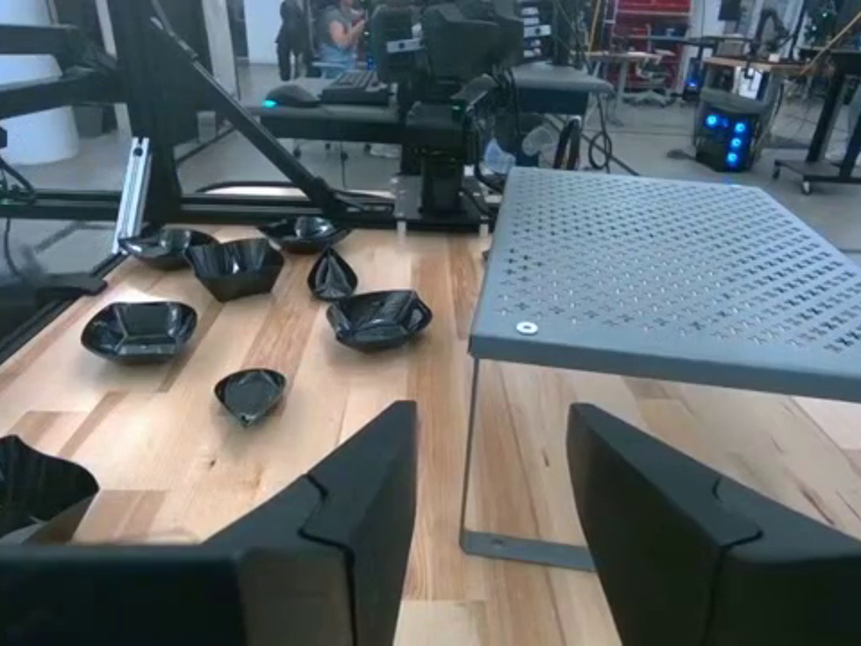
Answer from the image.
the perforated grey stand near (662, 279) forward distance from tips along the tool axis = 21.0 cm
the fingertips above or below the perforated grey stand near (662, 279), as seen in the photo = below
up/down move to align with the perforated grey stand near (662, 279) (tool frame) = 3.2 cm down
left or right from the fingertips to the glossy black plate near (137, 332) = left
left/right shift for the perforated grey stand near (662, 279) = 11.1 cm to the right
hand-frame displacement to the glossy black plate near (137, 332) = 25.1 cm to the left, 11.3 cm down and 33.6 cm forward
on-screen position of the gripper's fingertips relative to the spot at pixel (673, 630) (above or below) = above
